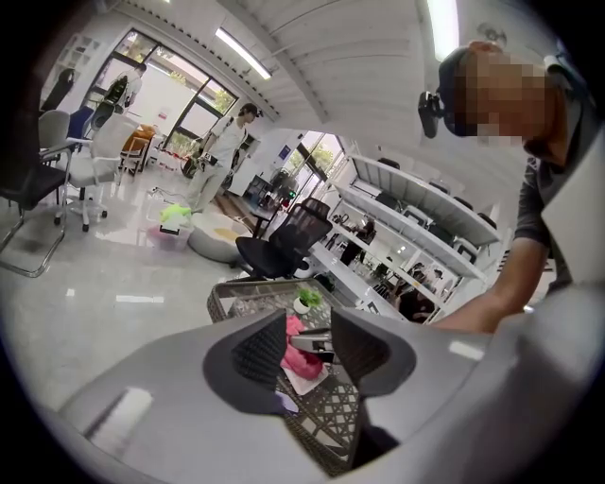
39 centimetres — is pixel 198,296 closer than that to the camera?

No.

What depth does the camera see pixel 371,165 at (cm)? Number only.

150.0

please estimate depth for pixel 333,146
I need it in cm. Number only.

611.2

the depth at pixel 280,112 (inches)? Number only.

124.1

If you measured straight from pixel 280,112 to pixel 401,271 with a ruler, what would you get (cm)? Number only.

456.4

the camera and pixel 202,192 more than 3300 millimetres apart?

No.

